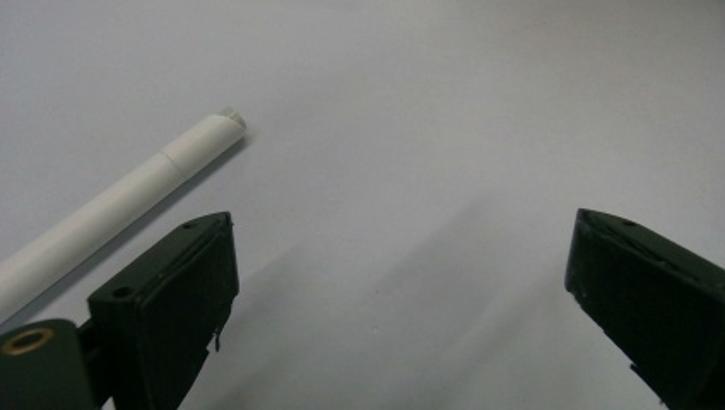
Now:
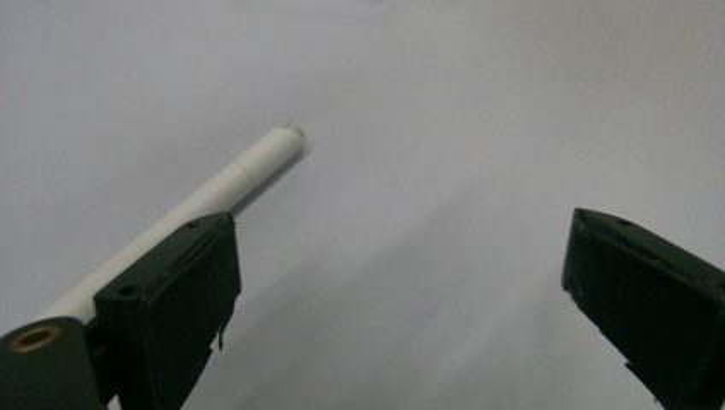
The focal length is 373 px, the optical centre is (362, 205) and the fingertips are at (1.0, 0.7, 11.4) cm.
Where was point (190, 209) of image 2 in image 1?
[106, 203]
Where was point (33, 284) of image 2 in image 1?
out of view
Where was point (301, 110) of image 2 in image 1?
[242, 96]
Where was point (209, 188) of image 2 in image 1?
[131, 180]
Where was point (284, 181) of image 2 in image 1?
[221, 175]
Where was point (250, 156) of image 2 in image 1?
[179, 145]
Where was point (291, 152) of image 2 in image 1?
[229, 143]
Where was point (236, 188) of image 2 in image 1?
[162, 181]
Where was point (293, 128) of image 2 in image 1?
[231, 116]
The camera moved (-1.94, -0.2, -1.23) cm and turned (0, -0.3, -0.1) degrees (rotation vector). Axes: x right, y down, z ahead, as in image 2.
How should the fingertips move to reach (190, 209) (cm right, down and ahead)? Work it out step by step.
Match in image 1: (106, 203)
Lens distortion: small
With the camera's turn undone = (106, 203) rotated by (0, 0.3, 0.1) degrees = (109, 203)
Parallax in x = 109 - 190 = -81 px
Pixels from centre = 109 - 362 = -253 px
Depth = (focal length * move right - pixels from centre * move ahead) / parallax = (373 * (-1.94) - (-253) * (-1.23)) / (-81) = (-723.62 - 311.19) / (-81) = -1034.81 / (-81) = 12.8 cm
Right of the camera = (x - centre x) * depth / focal length = (190 - 362) * 12.8 / 373 = -5.9 cm
Down from the camera = (y - centre y) * depth / focal length = (209 - 205) * 12.8 / 373 = 0.1 cm
Offset = (right, down, depth) - fingertips = (-5.9, 0.1, 12.8) - (1.0, 0.7, 11.4) = (-6.9, -0.6, 1.4) cm
If I closed now, would that point be between the fingertips? no
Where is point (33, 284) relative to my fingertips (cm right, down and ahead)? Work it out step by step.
Match in image 1: out of view, so can't triangulate
Depth by eye ~ 12.1 cm
Right of the camera = (x - centre x) * depth / focal length = (33 - 362) * 12.1 / 373 = -10.7 cm
Down from the camera = (y - centre y) * depth / focal length = (284 - 205) * 12.1 / 373 = 2.6 cm
Offset = (right, down, depth) - fingertips = (-10.7, 2.6, 12.1) - (1.0, 0.7, 11.4) = (-11.7, 1.9, 0.7) cm
If I closed now, would that point be between the fingertips? no
